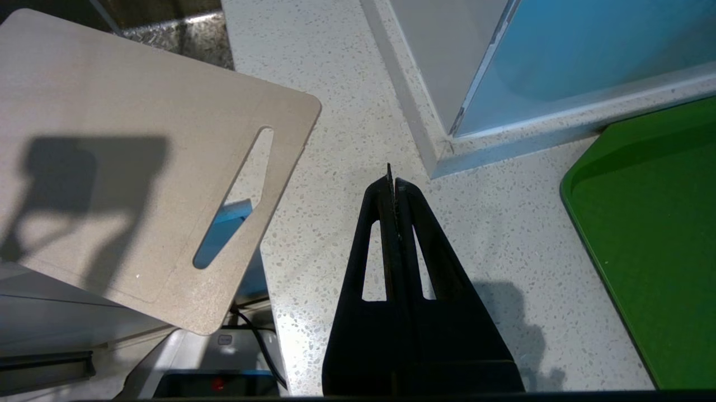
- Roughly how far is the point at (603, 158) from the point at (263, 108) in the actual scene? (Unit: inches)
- Estimated: 14.4 in.
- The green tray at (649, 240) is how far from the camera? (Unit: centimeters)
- 34.7 cm or so.
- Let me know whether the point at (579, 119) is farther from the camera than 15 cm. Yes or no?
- yes
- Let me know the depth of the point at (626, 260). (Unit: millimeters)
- The camera is 337 mm from the point at (626, 260).
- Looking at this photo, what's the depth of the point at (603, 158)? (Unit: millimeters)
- Looks like 379 mm.
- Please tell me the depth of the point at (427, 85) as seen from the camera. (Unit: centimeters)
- It's roughly 35.1 cm from the lens.
